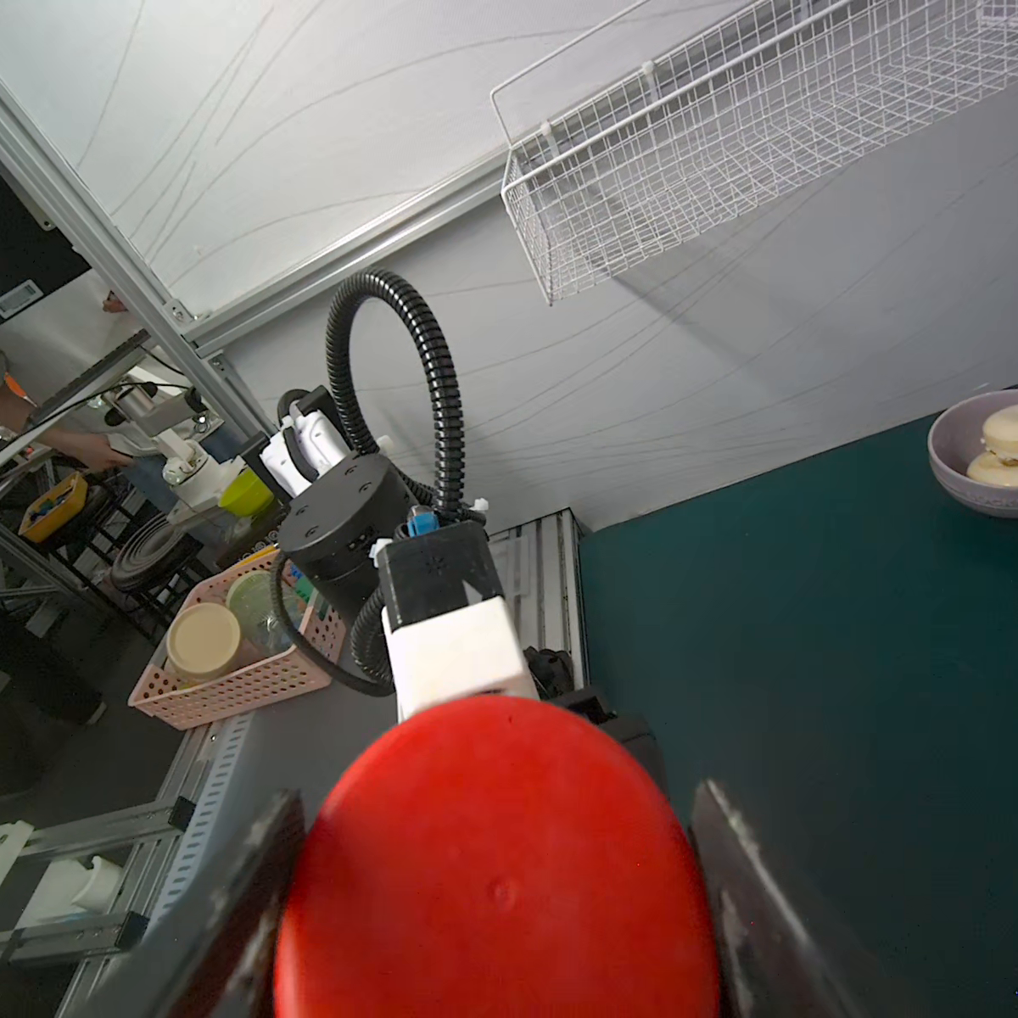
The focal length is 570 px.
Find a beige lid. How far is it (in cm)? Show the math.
Location: (201, 641)
Opposite edges: (166, 641), (240, 641)
Size in pixels = 240 - 166 = 74 px
True size: about 8.8 cm
Distance from the camera = focal length * true size / size in pixels = 570 * 8.8 / 74 = 67.8 cm
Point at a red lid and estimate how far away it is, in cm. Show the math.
Location: (500, 878)
Opposite edges: (299, 856), (694, 856)
Size in pixels = 694 - 299 = 395 px
True size: about 6.0 cm
Distance from the camera = focal length * true size / size in pixels = 570 * 6.0 / 395 = 8.7 cm
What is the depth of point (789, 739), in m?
0.460
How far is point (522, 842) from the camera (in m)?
0.087
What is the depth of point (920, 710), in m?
0.433
